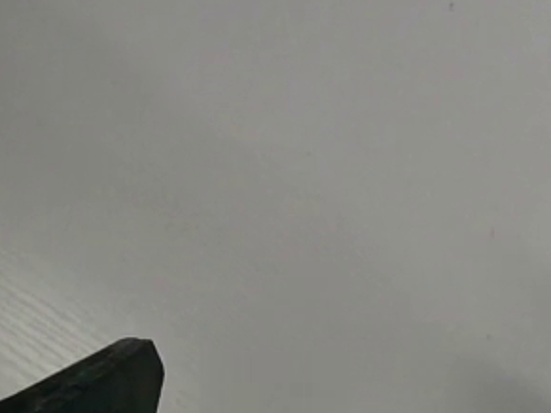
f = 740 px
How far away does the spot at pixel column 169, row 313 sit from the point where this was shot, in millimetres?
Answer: The spot at pixel column 169, row 313 sits about 349 millimetres away.
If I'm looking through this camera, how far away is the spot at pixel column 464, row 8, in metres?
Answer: Maybe 0.452 metres.
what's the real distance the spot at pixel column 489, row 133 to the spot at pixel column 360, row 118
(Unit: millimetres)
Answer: Somewhere around 82 millimetres.
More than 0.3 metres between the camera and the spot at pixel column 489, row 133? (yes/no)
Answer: yes
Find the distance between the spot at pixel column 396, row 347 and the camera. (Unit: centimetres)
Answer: About 37.3 centimetres.
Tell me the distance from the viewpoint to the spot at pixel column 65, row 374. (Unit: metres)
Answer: It's about 0.125 metres away.
